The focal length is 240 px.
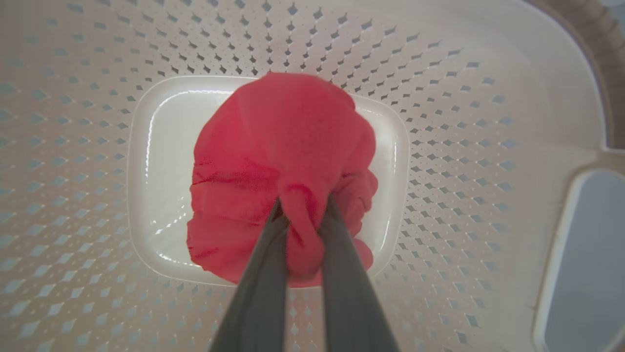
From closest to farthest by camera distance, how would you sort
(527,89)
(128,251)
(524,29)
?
(524,29) → (527,89) → (128,251)

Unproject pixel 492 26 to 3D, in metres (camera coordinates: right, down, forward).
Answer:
(0.081, -0.064, 0.103)

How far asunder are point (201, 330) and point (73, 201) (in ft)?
0.433

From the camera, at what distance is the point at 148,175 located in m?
0.218

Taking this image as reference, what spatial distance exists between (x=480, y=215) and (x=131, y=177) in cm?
27.5

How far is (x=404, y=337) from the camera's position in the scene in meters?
0.179

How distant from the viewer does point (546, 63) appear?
0.107m

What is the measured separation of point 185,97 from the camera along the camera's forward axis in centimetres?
22.1

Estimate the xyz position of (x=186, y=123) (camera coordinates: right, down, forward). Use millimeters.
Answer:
(-115, -43, 223)

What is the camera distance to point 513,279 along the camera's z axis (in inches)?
5.40

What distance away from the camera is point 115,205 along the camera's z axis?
19.4 centimetres

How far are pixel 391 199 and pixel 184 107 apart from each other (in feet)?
0.720

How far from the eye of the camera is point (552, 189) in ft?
0.403

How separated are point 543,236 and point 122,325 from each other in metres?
0.275

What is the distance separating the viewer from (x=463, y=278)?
0.552 feet

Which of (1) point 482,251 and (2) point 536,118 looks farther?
(1) point 482,251

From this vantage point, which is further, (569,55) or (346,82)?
(346,82)
